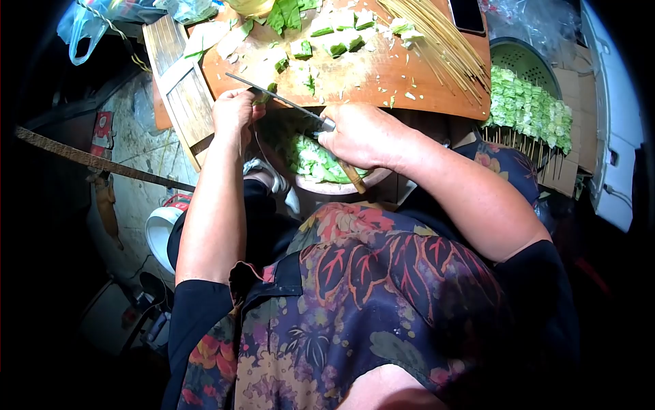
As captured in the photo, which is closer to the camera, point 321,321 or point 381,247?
point 321,321

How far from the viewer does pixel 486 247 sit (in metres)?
0.182

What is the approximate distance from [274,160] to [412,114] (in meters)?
0.360

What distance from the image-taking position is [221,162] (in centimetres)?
24.4

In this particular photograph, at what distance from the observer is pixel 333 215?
0.292m

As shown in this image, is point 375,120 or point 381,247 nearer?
point 381,247

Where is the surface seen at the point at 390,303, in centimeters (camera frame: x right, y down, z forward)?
(4.0, 7.1, 12.4)

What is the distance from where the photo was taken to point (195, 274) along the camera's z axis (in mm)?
183

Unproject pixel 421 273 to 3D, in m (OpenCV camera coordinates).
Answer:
(0.073, 0.061, 0.149)

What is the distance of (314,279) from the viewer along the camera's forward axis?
0.566 ft

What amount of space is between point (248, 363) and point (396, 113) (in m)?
0.535

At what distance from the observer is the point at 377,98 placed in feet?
1.117

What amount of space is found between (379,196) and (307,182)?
294mm

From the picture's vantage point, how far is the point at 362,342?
0.125 meters

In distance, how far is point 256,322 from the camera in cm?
16.0

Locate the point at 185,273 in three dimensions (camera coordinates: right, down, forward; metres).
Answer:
(-0.159, 0.084, 0.180)

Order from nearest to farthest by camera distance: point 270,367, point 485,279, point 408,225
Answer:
point 270,367 < point 485,279 < point 408,225

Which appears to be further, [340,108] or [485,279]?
[340,108]

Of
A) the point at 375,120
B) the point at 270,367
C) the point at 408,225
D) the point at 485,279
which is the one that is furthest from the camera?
the point at 408,225

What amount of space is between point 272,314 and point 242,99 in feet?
0.938

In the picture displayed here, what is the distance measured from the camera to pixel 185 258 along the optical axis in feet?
0.614

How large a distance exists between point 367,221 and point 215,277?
21.4 centimetres

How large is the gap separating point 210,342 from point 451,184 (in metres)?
0.268
